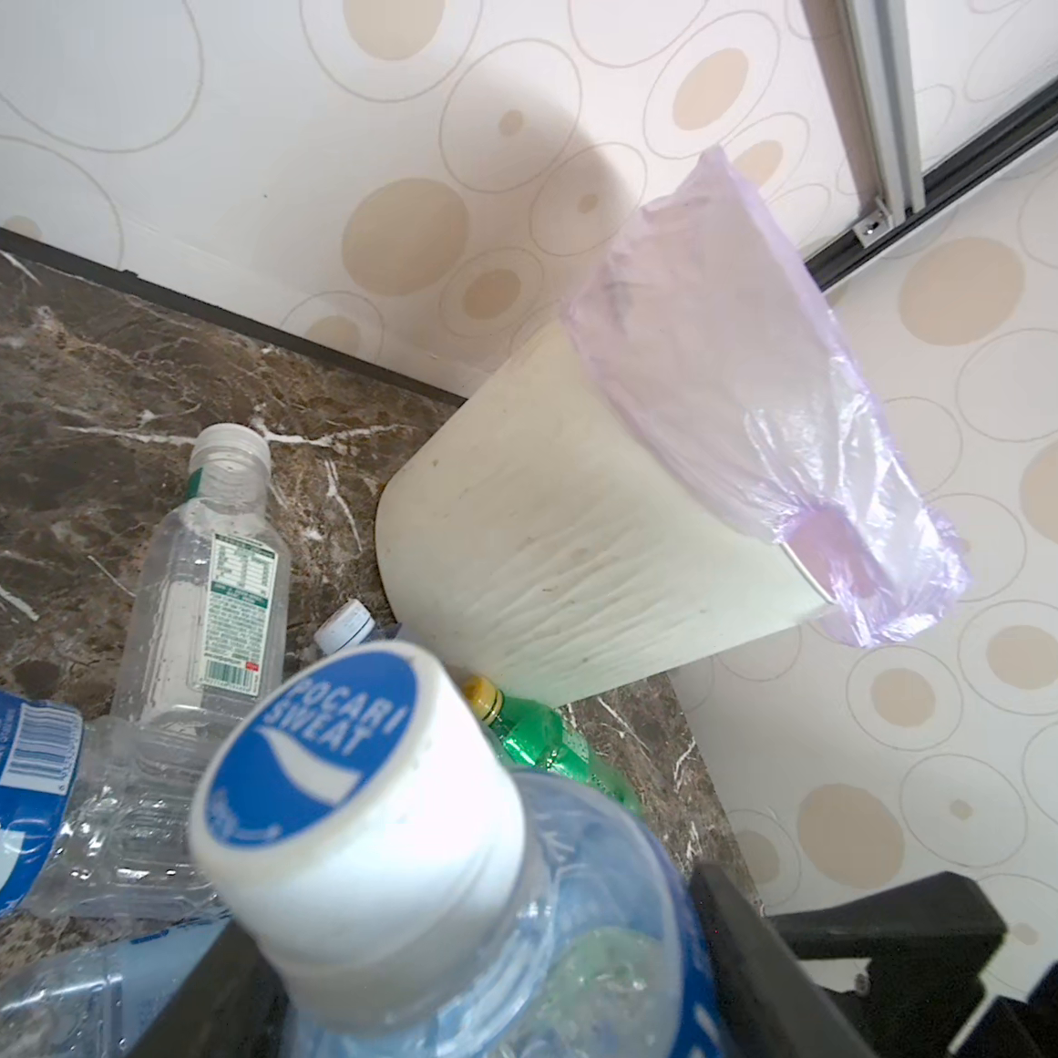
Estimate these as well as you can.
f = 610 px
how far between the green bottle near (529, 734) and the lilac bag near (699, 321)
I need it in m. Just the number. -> 0.259
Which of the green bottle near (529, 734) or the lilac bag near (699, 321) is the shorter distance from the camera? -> lilac bag
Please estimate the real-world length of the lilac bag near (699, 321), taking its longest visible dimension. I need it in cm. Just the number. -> 25.7
